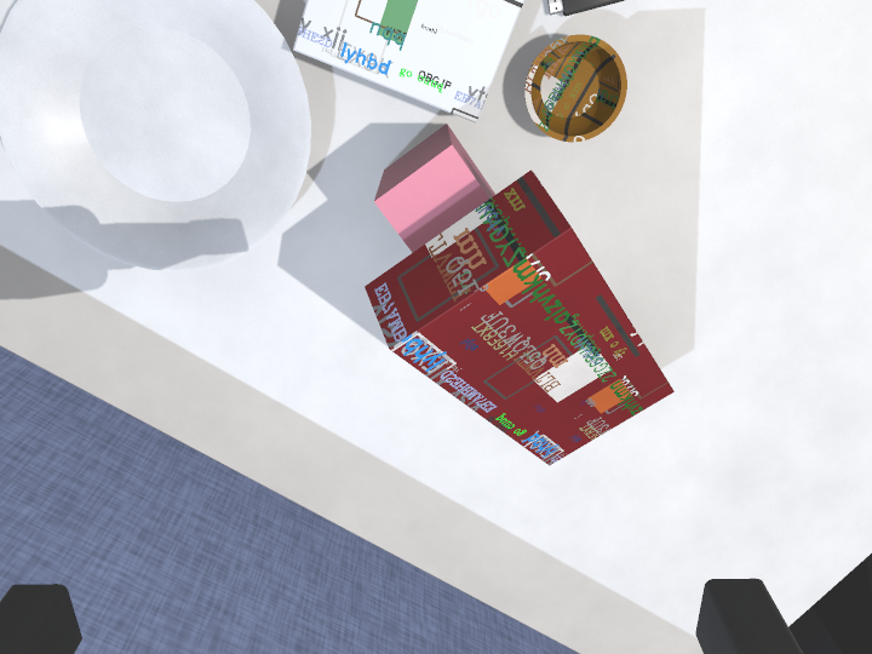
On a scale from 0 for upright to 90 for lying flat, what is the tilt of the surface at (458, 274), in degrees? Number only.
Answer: 34
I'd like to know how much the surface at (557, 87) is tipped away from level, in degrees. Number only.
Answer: 0
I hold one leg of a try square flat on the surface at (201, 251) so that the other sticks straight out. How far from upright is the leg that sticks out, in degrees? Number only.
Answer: 29
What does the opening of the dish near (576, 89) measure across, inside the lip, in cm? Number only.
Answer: 4.5
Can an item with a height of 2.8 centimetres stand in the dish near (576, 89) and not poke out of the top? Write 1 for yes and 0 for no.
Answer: 0
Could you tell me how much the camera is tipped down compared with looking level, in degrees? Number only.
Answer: 68
